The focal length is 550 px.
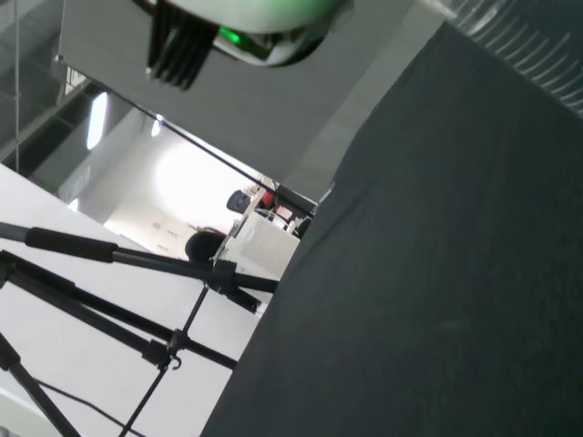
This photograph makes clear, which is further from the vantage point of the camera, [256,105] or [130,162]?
[130,162]

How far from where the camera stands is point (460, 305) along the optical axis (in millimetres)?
234

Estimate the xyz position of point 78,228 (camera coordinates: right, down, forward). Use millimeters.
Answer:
(-1000, 40, 2603)

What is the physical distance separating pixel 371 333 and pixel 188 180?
8951 millimetres

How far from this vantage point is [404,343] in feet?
0.861

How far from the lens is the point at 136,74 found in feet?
7.820

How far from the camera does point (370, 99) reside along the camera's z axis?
202.4cm

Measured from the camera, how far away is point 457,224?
28.8cm

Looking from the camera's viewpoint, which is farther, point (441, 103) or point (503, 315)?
point (441, 103)

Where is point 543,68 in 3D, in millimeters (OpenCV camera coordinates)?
(59, -36, 132)

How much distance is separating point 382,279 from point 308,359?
0.094 meters

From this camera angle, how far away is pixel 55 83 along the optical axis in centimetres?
754.7

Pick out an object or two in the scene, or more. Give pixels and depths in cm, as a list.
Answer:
- cloth [437,291]: 26.3 cm

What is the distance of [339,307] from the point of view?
0.406 meters

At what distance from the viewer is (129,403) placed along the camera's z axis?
209.9 centimetres

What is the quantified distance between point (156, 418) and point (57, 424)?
56.78 inches

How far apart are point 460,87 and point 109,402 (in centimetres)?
197.4

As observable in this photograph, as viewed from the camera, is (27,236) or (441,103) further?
(27,236)
